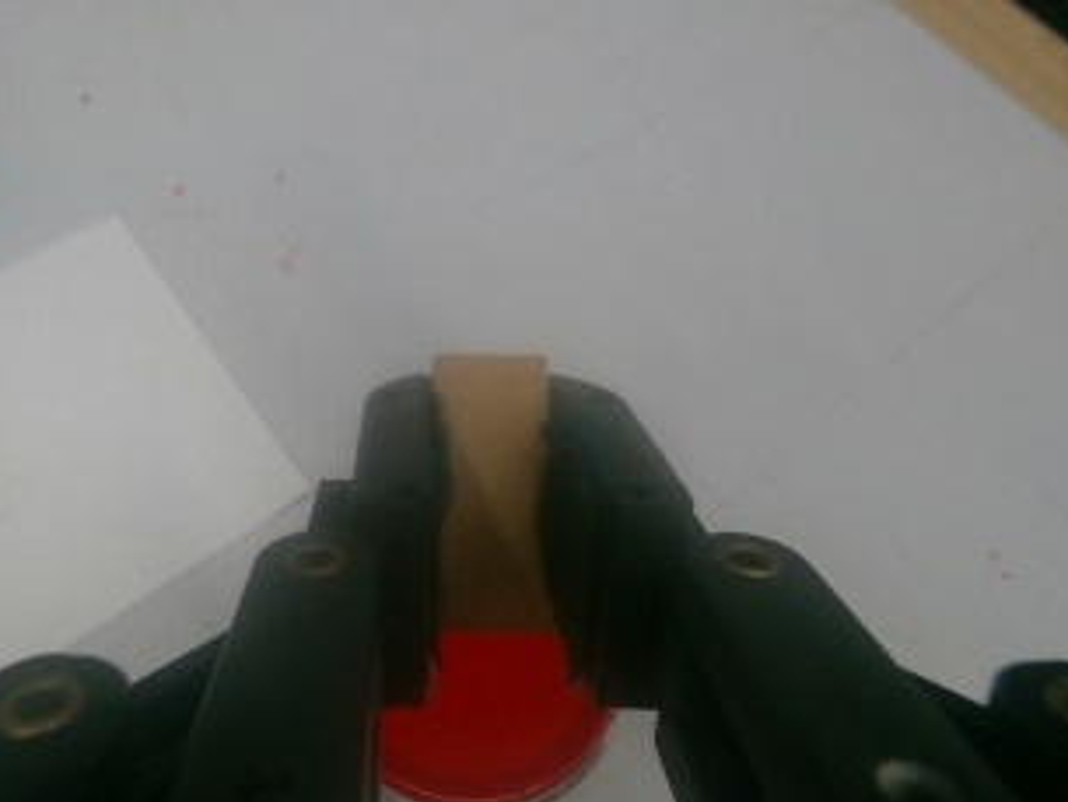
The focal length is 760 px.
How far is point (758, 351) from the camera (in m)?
0.243
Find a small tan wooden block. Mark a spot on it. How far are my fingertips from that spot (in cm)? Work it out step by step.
Where the fingertips would meet: pixel (486, 464), depth ≈ 11.2 cm
Small tan wooden block: pixel (491, 386), depth ≈ 10.3 cm
Forward = object depth - fingertip depth = 10.3 - 11.2 = -0.9 cm
Right of the fingertips ≈ 0.0 cm
Down from the fingertips ≈ -1.1 cm
Distance = √(forward² + right² + down²) = √((-0.9)² + 0.0² + (-1.1)²) = 1.4 cm
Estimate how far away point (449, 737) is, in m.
0.170
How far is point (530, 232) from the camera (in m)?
0.252
